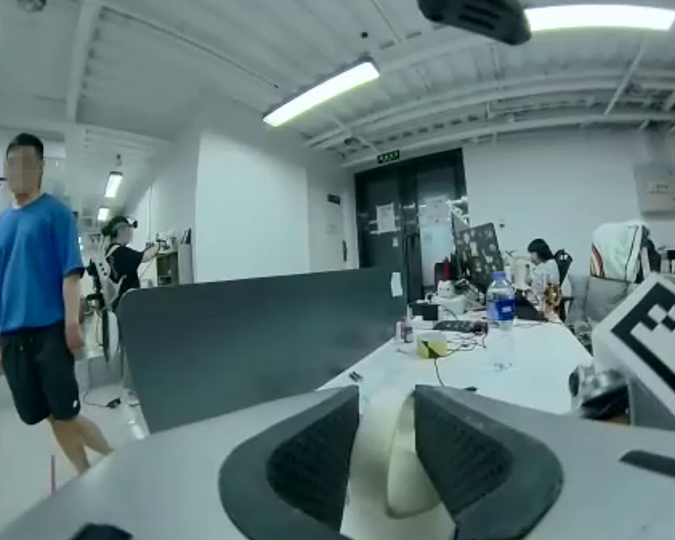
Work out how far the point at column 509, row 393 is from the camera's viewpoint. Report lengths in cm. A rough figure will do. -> 35 centimeters
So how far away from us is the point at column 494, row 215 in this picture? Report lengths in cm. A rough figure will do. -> 273 centimeters
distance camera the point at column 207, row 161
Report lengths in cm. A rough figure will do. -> 210 centimeters
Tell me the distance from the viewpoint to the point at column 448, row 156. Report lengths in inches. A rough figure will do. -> 123 inches
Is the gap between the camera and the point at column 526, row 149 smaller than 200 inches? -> yes
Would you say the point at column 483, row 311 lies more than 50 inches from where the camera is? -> no
